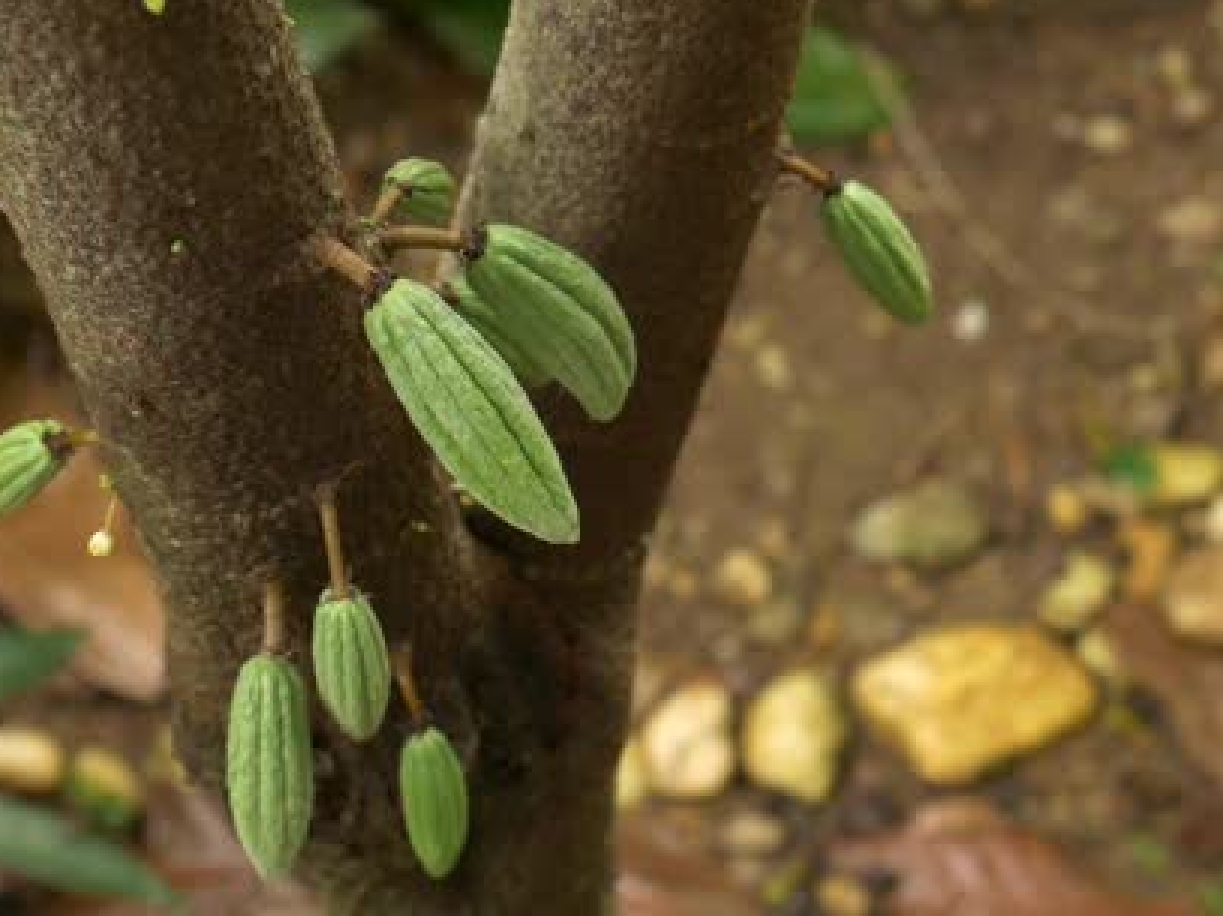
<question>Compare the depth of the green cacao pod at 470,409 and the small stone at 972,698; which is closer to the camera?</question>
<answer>green cacao pod</answer>
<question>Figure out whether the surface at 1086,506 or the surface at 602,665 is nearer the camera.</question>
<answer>surface at 602,665</answer>
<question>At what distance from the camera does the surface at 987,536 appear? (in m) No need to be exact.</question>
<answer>1.6</answer>
